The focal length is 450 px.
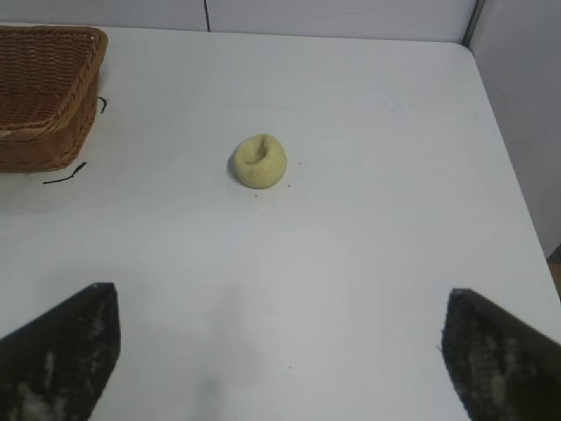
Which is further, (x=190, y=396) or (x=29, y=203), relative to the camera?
(x=29, y=203)

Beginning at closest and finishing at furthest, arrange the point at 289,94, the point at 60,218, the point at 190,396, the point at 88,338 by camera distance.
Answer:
the point at 88,338
the point at 190,396
the point at 60,218
the point at 289,94

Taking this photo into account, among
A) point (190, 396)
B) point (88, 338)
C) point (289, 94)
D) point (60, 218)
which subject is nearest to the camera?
point (88, 338)

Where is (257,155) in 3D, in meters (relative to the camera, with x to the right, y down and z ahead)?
(-0.028, -0.048, 0.481)

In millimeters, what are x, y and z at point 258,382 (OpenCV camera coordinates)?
(-19, 140, 347)

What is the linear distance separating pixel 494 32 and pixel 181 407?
58.9 cm

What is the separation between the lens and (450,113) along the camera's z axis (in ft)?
1.85

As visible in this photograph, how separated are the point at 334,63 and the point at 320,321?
0.40 m

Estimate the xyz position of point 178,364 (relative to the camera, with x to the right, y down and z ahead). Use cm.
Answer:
(-8.3, 12.9, 35.7)

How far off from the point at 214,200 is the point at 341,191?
0.14 m

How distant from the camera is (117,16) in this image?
2.312 feet

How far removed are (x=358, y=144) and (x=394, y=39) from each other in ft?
0.81

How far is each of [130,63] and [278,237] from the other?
38.2 cm

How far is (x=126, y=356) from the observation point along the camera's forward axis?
361mm

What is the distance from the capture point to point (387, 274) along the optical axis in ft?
1.34

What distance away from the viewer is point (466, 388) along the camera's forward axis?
11.0 centimetres

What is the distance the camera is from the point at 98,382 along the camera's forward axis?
110mm

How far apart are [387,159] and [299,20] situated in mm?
290

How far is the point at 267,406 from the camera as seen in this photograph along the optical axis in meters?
0.34

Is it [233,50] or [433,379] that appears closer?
[433,379]

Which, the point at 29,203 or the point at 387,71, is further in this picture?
the point at 387,71

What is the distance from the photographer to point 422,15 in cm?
64.9

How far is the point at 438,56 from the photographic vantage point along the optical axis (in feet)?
2.14
